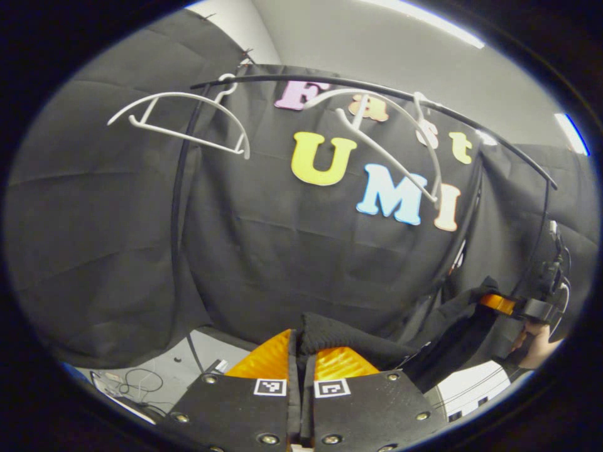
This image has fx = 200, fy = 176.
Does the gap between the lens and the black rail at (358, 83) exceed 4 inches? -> yep
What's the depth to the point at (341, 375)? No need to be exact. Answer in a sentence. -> That's 3 inches.
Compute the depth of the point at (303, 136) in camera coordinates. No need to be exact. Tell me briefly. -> Somewhere near 38 inches.
